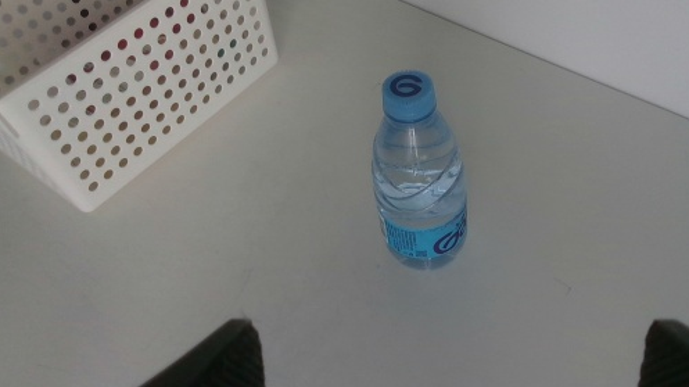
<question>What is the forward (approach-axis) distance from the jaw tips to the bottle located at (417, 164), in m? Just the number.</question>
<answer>0.284</answer>
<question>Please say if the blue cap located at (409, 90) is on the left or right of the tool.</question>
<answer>left</answer>
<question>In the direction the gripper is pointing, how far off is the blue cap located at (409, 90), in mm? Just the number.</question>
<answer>274</answer>
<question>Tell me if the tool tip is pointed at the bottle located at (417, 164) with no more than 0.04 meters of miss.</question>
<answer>no</answer>
